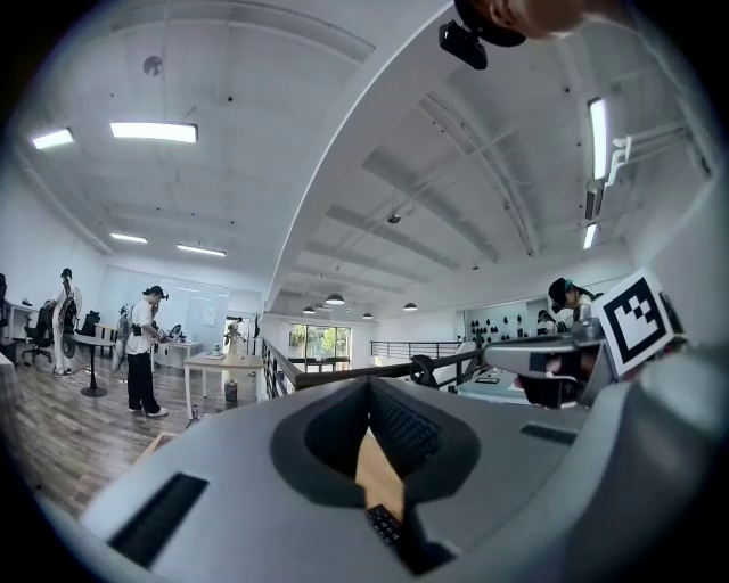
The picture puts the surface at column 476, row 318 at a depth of 6.1 meters.
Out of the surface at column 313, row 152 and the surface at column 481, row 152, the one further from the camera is the surface at column 313, row 152.
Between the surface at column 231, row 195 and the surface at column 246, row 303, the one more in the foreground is the surface at column 231, row 195.
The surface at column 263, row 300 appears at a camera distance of 5.0 meters.
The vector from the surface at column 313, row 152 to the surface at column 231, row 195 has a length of 2.0 meters.
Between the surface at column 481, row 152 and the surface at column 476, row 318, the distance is 6.1 meters.
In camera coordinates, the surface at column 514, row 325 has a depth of 5.2 meters.
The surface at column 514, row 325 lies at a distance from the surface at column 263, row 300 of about 8.8 meters.
